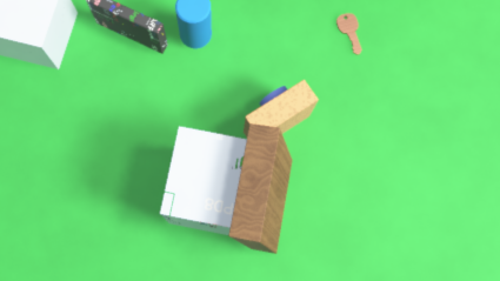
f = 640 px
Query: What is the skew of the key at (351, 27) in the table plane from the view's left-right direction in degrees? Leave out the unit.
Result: 74
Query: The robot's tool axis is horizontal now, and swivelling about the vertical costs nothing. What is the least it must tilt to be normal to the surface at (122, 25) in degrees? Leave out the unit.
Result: 0
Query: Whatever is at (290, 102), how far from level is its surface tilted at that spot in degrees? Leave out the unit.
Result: 0
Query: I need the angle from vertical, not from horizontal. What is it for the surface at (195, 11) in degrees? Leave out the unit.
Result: 90
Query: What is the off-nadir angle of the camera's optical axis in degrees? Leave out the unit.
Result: 12
